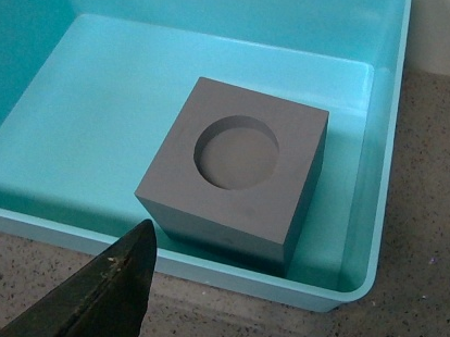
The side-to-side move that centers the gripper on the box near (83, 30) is 8.3 inches to the left.
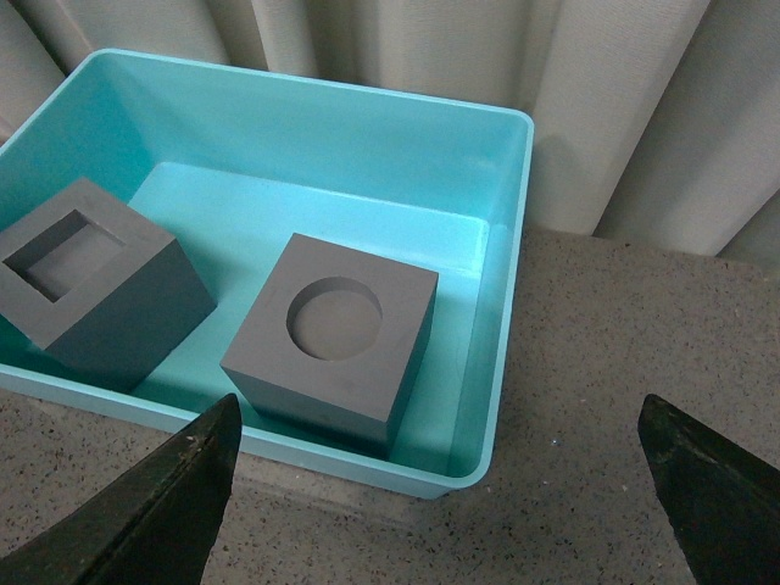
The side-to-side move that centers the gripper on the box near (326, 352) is 1.7 inches to the left.
